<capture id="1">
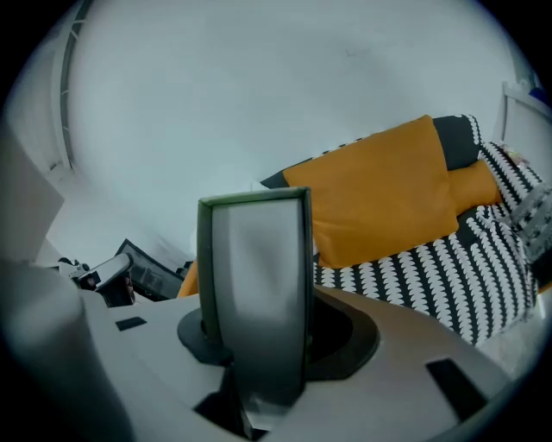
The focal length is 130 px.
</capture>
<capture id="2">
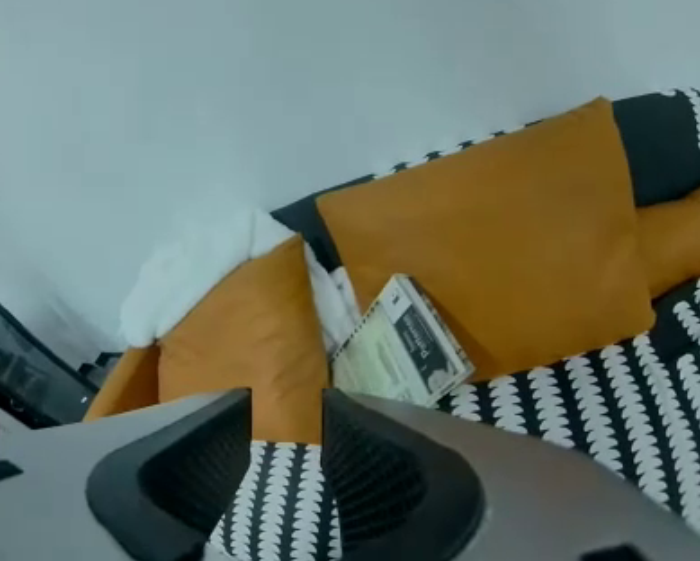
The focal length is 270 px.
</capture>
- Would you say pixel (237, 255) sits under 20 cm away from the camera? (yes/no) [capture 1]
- Yes
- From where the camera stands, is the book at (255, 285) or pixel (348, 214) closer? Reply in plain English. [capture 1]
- the book at (255, 285)
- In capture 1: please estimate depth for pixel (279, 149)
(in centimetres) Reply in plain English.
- I'd say 47.3 cm.
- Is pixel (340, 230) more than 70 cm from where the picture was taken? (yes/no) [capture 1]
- No
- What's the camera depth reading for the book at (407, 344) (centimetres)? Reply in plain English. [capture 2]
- The book at (407, 344) sits about 37.7 cm away.
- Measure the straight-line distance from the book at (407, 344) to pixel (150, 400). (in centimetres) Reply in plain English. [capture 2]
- That's roughly 72.4 cm.
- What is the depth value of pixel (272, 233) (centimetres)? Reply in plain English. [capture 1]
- Around 7.8 cm.
